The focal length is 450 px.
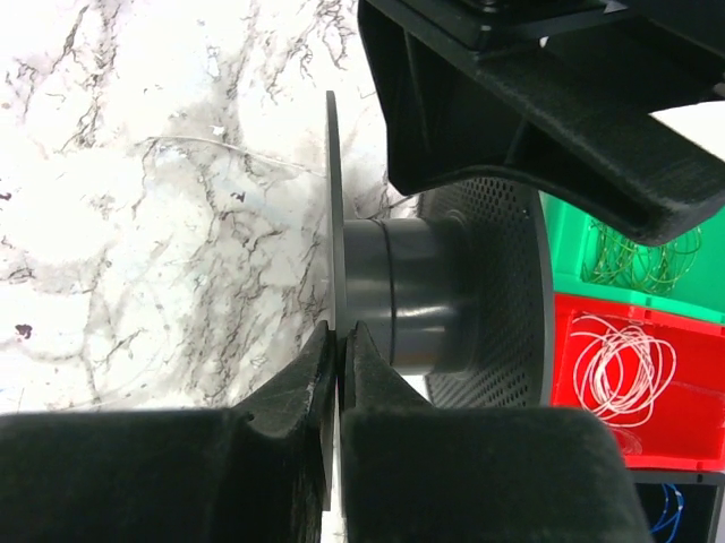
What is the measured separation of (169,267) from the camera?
29.1 cm

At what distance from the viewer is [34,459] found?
0.104 feet

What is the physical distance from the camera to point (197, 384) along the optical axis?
0.300m

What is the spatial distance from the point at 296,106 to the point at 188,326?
17.1 centimetres

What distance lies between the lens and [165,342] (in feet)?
0.958

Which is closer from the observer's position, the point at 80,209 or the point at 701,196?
the point at 701,196

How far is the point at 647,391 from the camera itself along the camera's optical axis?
1.389 ft

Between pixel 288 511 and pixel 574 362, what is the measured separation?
1.317 feet

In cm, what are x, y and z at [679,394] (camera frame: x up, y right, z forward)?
(-10.9, 28.6, 40.1)

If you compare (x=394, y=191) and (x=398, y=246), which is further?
(x=394, y=191)

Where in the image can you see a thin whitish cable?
(214, 141)

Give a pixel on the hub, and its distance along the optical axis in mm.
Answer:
[402, 294], 191 mm

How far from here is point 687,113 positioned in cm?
45.2

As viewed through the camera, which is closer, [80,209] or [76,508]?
[76,508]

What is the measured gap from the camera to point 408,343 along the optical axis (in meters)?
0.194

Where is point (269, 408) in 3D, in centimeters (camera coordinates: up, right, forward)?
(-2.4, -1.7, 7.8)

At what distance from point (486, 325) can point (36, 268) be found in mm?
264

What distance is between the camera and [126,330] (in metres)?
0.284

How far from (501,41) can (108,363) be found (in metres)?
0.290
